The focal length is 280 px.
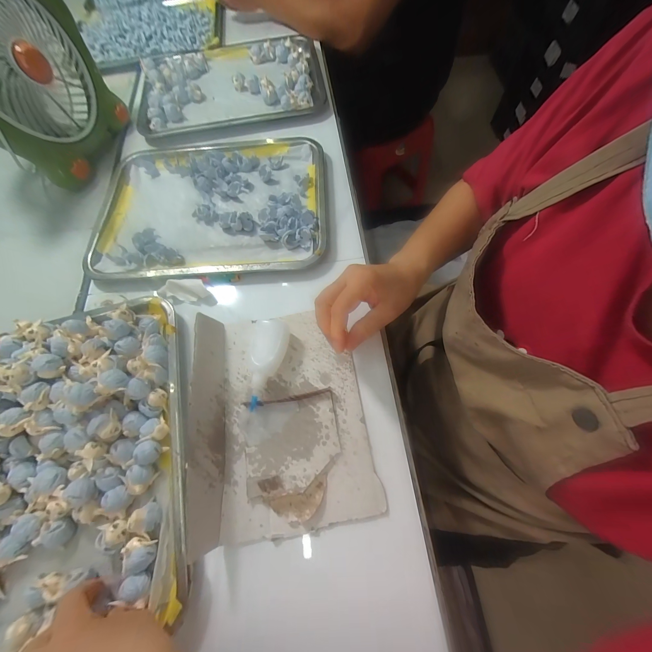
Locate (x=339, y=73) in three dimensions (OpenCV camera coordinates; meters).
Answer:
(0.036, -0.650, 0.716)

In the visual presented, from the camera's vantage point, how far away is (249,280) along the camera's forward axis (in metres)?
0.386

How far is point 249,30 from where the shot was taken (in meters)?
0.690

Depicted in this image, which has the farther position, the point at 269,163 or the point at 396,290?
the point at 269,163

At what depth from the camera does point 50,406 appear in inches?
11.35

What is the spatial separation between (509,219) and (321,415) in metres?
0.261

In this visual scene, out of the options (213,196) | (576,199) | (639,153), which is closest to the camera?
(639,153)

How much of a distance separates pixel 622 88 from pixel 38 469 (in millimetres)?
579

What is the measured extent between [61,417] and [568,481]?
44.9 cm

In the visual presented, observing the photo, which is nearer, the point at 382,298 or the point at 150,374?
the point at 382,298

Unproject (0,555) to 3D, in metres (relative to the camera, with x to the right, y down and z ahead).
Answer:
(-0.306, 0.216, 0.261)

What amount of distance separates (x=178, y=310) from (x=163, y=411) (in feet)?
0.429

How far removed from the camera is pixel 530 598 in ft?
1.342

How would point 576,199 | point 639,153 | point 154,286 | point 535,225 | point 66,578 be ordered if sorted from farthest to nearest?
1. point 154,286
2. point 66,578
3. point 535,225
4. point 576,199
5. point 639,153

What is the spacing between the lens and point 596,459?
0.175 metres

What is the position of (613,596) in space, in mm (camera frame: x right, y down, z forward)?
(390, 367, 377)

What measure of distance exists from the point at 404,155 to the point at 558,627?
118.1 centimetres

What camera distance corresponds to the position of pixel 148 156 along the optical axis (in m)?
0.485

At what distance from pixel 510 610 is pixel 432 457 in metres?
0.253

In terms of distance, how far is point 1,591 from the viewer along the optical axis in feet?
0.867

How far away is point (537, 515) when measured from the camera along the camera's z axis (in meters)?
0.310

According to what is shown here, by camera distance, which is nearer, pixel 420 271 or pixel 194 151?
pixel 420 271

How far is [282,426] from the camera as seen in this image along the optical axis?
306 mm
